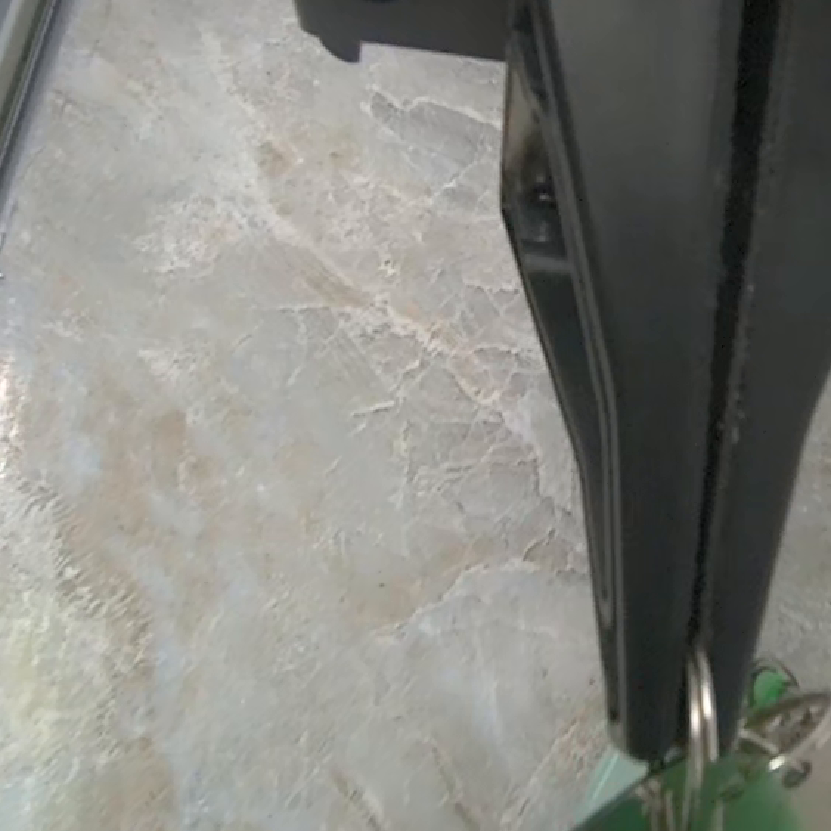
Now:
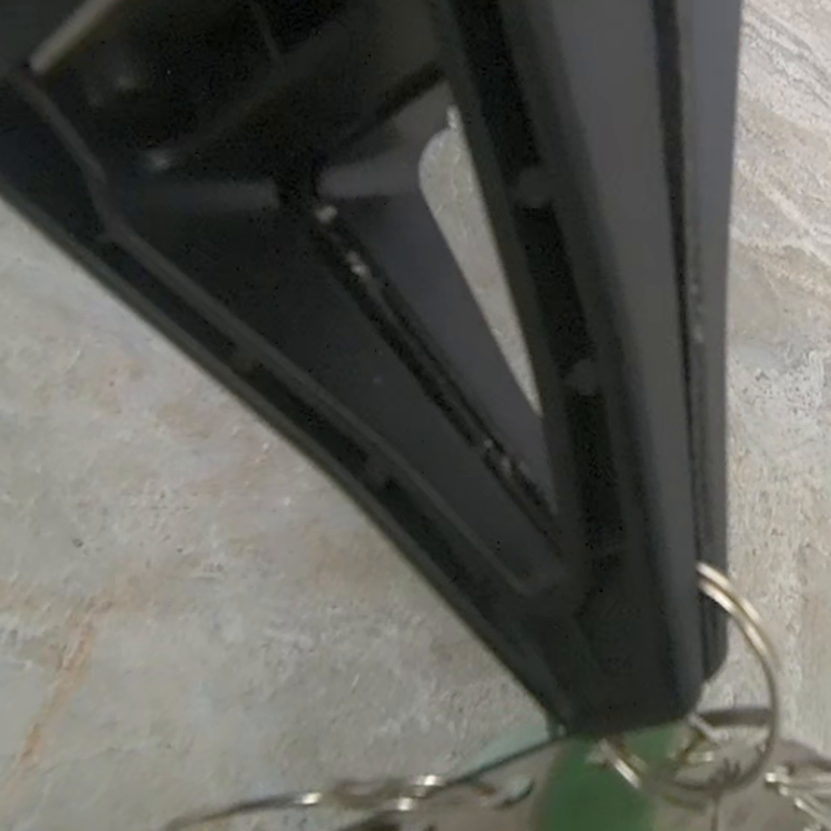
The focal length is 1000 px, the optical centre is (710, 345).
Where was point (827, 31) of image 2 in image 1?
out of view
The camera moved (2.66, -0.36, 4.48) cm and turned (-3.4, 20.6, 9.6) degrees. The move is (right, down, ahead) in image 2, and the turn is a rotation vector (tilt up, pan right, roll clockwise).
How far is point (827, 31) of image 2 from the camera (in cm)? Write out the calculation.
Match in image 1: out of view, so can't triangulate
Estimated depth ≈ 44.1 cm
